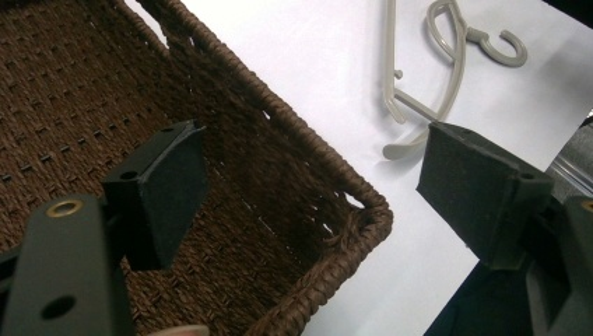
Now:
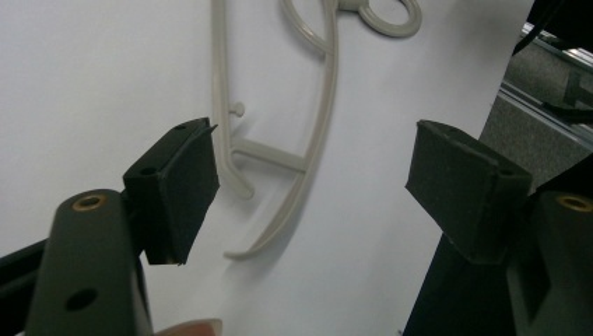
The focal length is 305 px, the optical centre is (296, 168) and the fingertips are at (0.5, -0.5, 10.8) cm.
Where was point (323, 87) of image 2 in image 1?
[450, 80]
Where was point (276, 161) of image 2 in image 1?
[421, 107]
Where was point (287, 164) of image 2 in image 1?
[427, 113]
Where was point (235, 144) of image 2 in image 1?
[396, 91]
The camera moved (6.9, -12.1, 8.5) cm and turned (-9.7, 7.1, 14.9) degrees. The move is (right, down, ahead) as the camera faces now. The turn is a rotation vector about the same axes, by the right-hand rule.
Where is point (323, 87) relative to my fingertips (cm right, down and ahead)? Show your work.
Same point in image 1: (450, 80)
Lens distortion: small
Without the rotation = (450, 80) rotated by (9.7, -7.1, -14.9) degrees = (380, -7)
Parallax in y = -7 - 87 = -94 px
Pixels from centre = -7 - 168 = -175 px
Depth = (focal length * move down - pixels from centre * move ahead) / parallax = (305 * (-12.1) - (-175) * 8.5) / (-94) = (-3690.5 - (-1487.5)) / (-94) = -2203 / (-94) = 23.4 cm
Right of the camera = (x - centre x) * depth / focal length = (323 - 296) * 23.4 / 305 = 2.1 cm
Down from the camera = (y - centre y) * depth / focal length = (87 - 168) * 23.4 / 305 = -6.2 cm
Offset = (right, down, depth) - fingertips = (2.1, -6.2, 23.4) - (0.5, -0.5, 10.8) = (1.6, -5.7, 12.6) cm
Would the fingertips close on that exact spot? no
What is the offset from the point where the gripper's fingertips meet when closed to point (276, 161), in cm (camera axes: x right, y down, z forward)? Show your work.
Same point in image 1: (421, 107)
Lens distortion: small
Without the rotation = (421, 107) rotated by (9.7, -7.1, -14.9) degrees = (358, 28)
Parallax in y = 28 - 161 = -133 px
Pixels from centre = 28 - 168 = -140 px
Depth = (focal length * move down - pixels from centre * move ahead) / parallax = (305 * (-12.1) - (-140) * 8.5) / (-133) = (-3690.5 - (-1190)) / (-133) = -2500.5 / (-133) = 18.8 cm
Right of the camera = (x - centre x) * depth / focal length = (276 - 296) * 18.8 / 305 = -1.2 cm
Down from the camera = (y - centre y) * depth / focal length = (161 - 168) * 18.8 / 305 = -0.4 cm
Offset = (right, down, depth) - fingertips = (-1.2, -0.4, 18.8) - (0.5, -0.5, 10.8) = (-1.7, 0.1, 8.0) cm
Would the fingertips close on that exact spot? no
